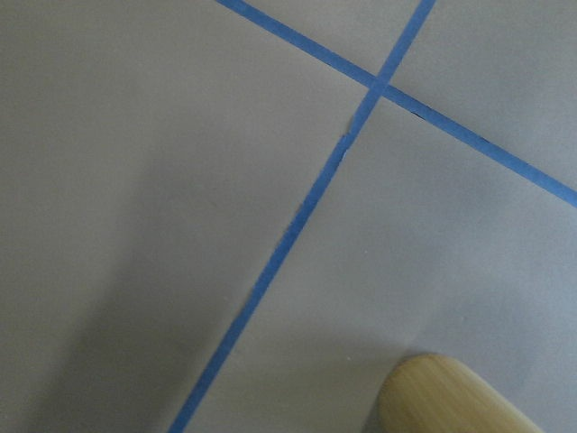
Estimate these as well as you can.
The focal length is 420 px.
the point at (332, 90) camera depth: 313 mm
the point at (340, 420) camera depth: 315 mm
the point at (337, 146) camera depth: 314 mm
